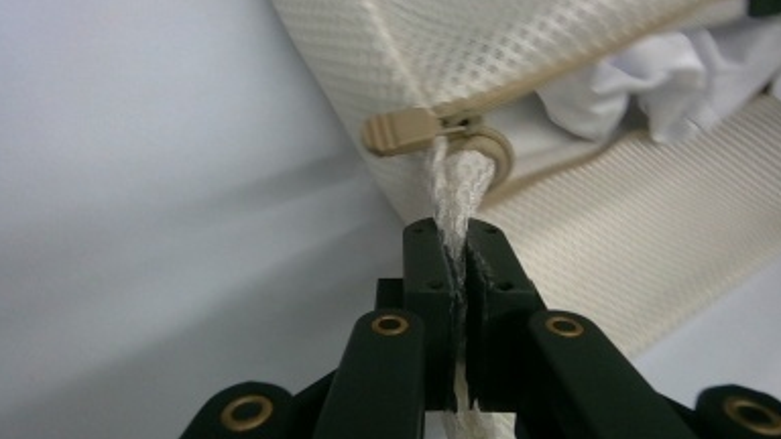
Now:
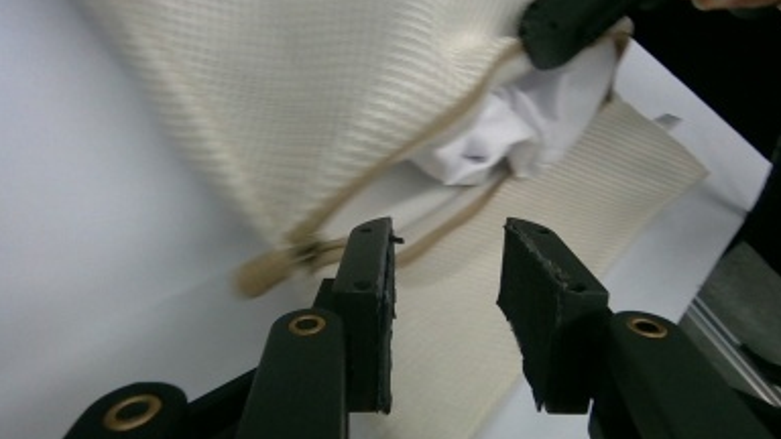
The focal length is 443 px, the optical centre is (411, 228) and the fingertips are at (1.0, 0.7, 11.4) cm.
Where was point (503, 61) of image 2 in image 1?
out of view
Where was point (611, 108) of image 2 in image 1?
[768, 100]
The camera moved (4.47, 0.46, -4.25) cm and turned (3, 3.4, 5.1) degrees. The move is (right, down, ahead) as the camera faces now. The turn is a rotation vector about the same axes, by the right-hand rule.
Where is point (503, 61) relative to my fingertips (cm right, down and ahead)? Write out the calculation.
Match in image 1: out of view, so can't triangulate
Depth by eye ≈ 17.4 cm
Right of the camera = (x − centre x) × depth / focal length = (503 − 411) × 17.4 / 443 = 3.6 cm
Down from the camera = (y − centre y) × depth / focal length = (61 − 228) × 17.4 / 443 = -6.6 cm
Offset = (right, down, depth) − fingertips = (3.6, -6.6, 17.4) − (1.0, 0.7, 11.4) = (2.6, -7.3, 6.0) cm
Between the fingers? no
